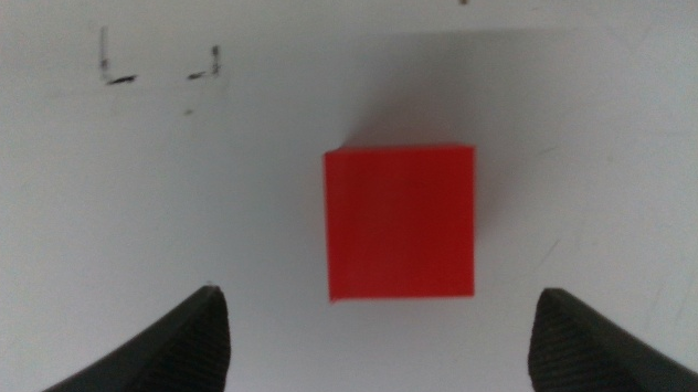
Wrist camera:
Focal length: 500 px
**Question:** Using depth, how far is the red cube at <402, 223> from pixel <346, 16>? Roughly is fine. Tell me briefly.
**Answer:** roughly 9 centimetres

**Question:** Using depth, how far is pixel <54, 158> from pixel <62, 92>? Roughly is fine. Tell me briefly.
**Answer:** roughly 3 centimetres

**Question:** Using depth, how far is pixel <42, 183> from pixel <221, 20>? Roughly is fine. Tell me briefly.
**Answer:** roughly 11 centimetres

**Question:** Using depth, how far is pixel <634, 87> from pixel <418, 50>? Roughly is fine. Tell me briefly.
**Answer:** roughly 9 centimetres

**Question:** I need to know: is pixel <62, 92> nearer the camera than the red cube at <402, 223> is? Return a boolean.
**Answer:** false

**Question:** How far does the camera sit from pixel <54, 158>? Roughly is fine. Tell me briefly.
**Answer:** I'd estimate 22 centimetres.

**Question:** Guess how far pixel <42, 183> is from the lens. Roughly is fine. Tell me briefly.
**Answer:** I'd estimate 22 centimetres.

**Question:** Report the depth value at pixel <346, 16>. Roughly is fine. Tell me briefly.
**Answer:** About 21 centimetres.

